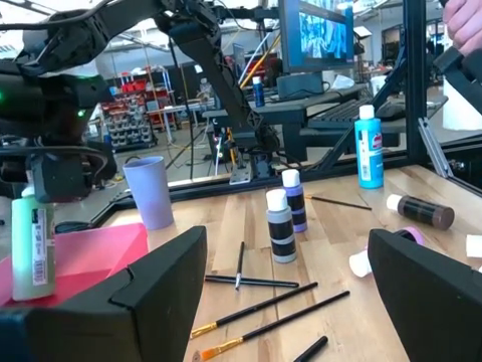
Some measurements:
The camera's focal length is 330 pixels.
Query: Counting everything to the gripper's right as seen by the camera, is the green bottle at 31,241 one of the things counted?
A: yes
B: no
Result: B: no
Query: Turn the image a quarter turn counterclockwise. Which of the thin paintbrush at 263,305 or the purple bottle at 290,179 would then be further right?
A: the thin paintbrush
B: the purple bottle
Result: A: the thin paintbrush
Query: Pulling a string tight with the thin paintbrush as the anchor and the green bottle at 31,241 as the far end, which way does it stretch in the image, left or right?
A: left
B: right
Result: A: left
